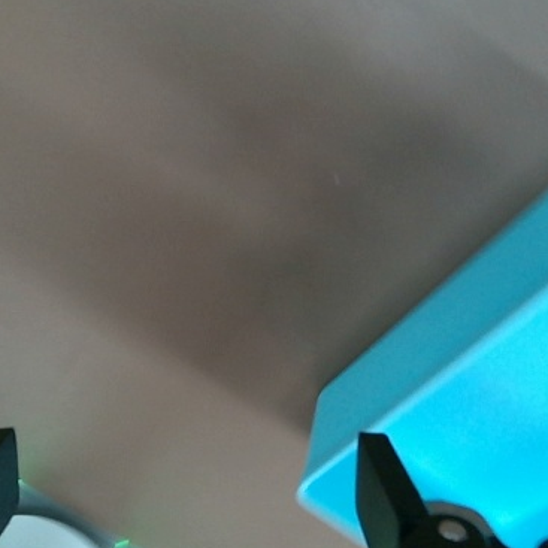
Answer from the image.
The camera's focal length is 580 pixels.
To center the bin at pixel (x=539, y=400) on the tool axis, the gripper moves 26 cm right and 10 cm down.
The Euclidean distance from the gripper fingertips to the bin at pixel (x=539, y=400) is 40 cm.
